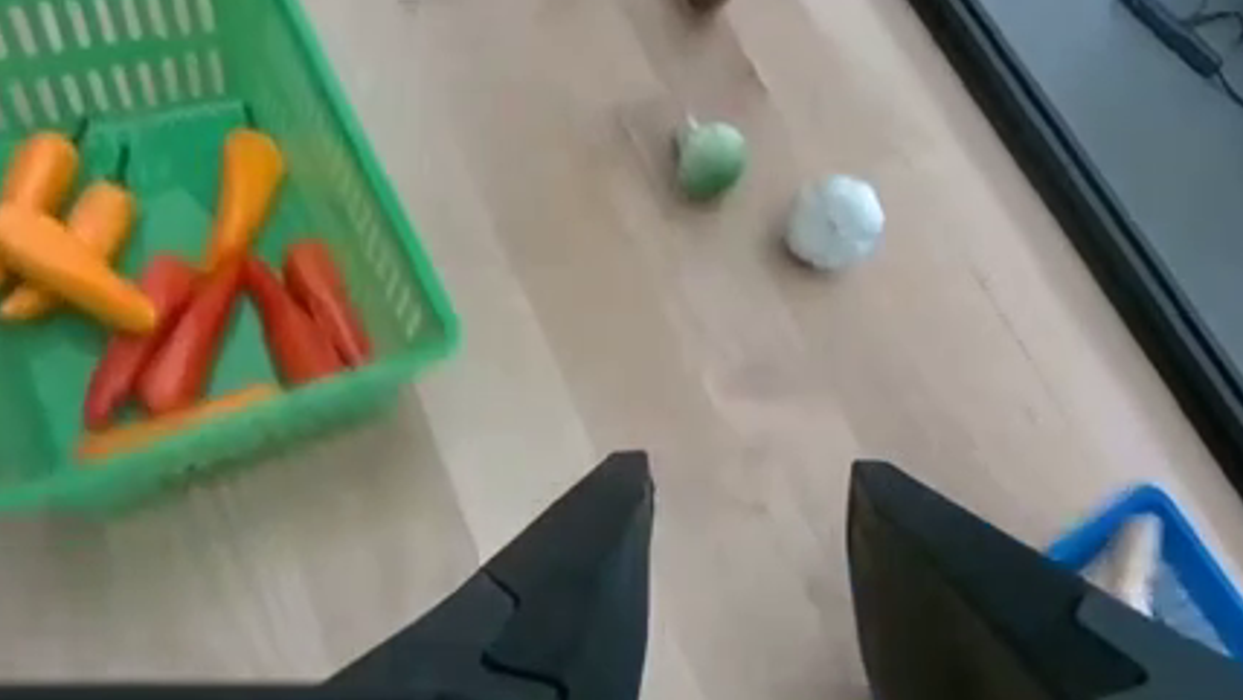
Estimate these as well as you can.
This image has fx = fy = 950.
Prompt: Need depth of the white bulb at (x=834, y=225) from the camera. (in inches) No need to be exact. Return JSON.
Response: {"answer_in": 14}

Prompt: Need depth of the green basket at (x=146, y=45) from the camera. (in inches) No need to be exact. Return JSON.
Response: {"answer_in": 11}

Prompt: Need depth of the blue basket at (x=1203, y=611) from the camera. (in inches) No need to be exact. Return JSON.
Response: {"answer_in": 11}

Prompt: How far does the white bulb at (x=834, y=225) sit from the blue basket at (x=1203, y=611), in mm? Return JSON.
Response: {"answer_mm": 176}

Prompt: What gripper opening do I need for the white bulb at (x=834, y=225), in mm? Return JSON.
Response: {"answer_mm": 34}

